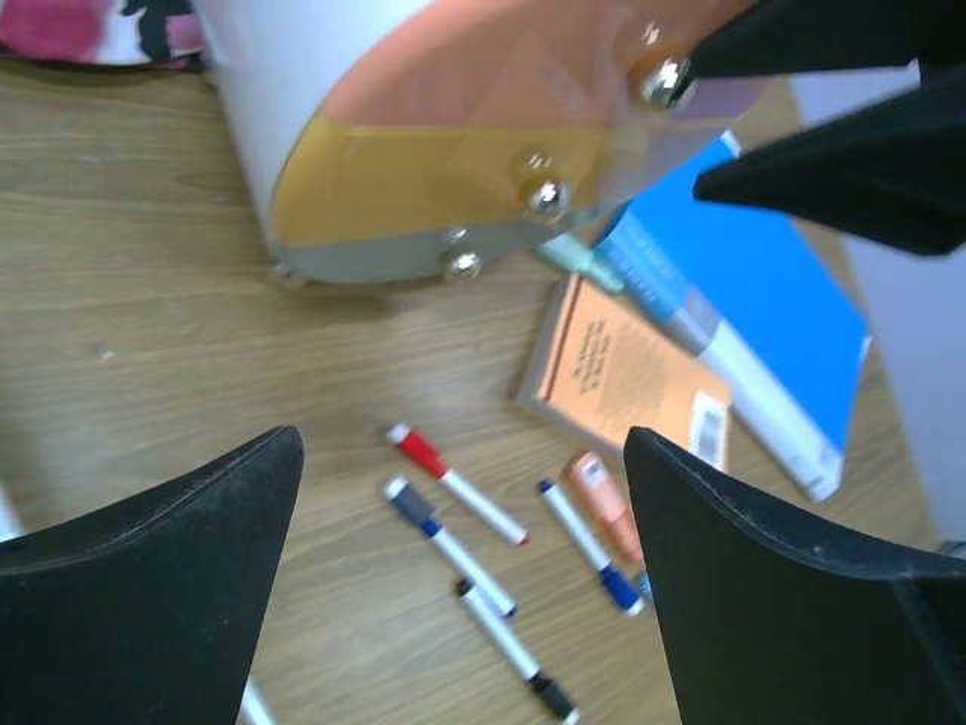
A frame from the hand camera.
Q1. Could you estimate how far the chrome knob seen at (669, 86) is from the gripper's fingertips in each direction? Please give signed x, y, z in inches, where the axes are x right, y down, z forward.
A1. (2.7, -4.5, 1.9)

